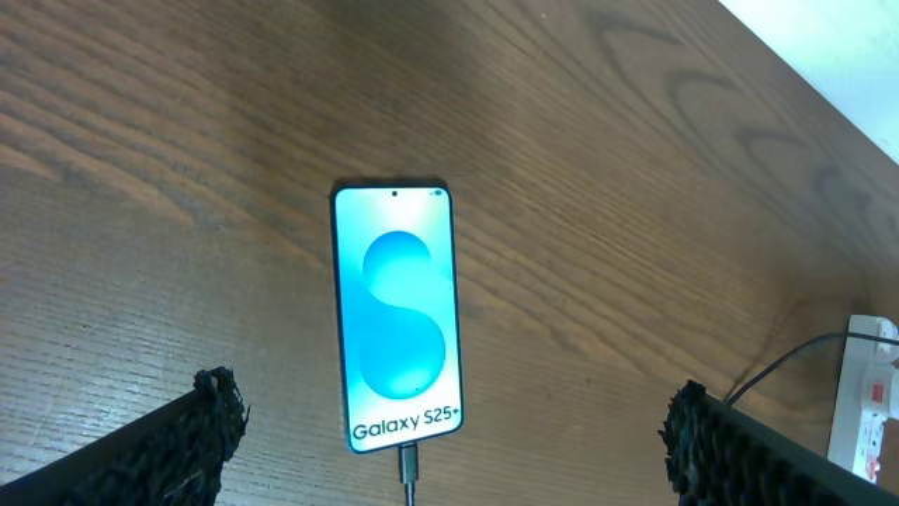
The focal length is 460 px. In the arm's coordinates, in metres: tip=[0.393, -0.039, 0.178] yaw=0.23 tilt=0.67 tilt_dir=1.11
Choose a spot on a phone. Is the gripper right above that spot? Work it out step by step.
Phone: pixel (391, 215)
Spot straight below the gripper: (303, 323)
Offset right in the picture ≈ 0.047 m
Offset up in the picture ≈ 0.064 m
Picture right, in the arm's axes = (cos(yaw), sin(yaw)) = (cos(0.23), sin(0.23)) = (0.974, 0.228)
Picture up, in the arm's axes = (-sin(yaw), cos(yaw)) = (-0.228, 0.974)
Move = offset right × picture right + offset up × picture up = 0.047 × (0.974, 0.228) + 0.064 × (-0.228, 0.974) = (0.031, 0.073) m
Target = tip + move = (0.393, -0.039) + (0.031, 0.073) = (0.424, 0.034) m
Distance to move = √(0.031² + 0.073²) = 0.079 m
Lined up (within 0.02 m)? 0.079 ≥ 0.02, so no
